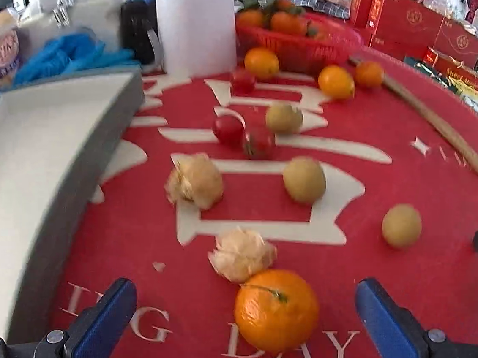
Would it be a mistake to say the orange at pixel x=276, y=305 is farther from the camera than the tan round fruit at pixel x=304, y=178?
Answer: Yes
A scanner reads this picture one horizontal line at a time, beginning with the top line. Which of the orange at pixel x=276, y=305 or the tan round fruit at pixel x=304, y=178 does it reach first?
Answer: The tan round fruit
